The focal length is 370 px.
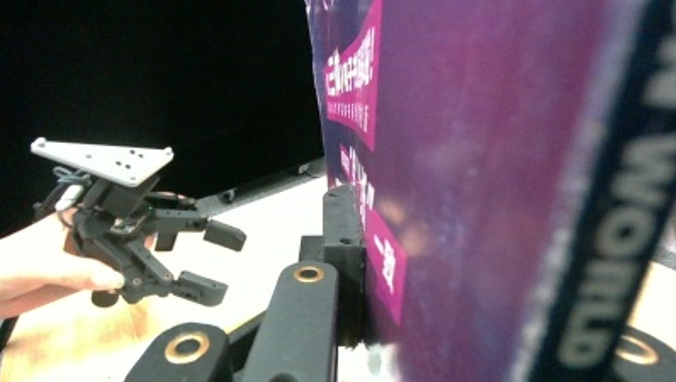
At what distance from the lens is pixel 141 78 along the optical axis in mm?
1181

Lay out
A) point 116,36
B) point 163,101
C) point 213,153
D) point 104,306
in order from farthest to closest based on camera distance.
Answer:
point 213,153
point 163,101
point 116,36
point 104,306

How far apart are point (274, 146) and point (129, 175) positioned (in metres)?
1.345

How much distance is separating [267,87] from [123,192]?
1243mm

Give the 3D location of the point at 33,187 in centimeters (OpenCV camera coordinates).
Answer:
(-96.3, -1.1, 114.4)

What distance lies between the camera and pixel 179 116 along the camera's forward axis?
1309 mm

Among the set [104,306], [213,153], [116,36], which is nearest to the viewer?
[104,306]

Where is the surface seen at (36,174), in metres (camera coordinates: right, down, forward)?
(-0.944, -0.053, 1.134)

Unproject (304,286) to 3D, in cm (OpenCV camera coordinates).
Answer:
(-0.7, 1.9, 7.4)

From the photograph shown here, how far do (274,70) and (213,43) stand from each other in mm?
252

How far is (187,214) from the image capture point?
0.340 metres

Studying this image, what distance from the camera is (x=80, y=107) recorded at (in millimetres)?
1118

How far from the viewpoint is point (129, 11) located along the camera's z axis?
1.078m

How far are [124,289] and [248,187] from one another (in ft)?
5.199

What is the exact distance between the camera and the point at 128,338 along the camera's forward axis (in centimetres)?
35.6

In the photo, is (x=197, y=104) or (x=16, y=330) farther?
(x=197, y=104)

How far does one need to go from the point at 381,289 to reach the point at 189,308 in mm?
358

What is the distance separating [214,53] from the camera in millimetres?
1273

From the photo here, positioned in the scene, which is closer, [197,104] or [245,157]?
[197,104]

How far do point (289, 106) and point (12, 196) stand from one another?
981 mm

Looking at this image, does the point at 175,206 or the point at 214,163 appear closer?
the point at 175,206

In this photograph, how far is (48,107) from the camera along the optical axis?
3.514 feet

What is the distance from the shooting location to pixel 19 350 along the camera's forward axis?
13.80 inches
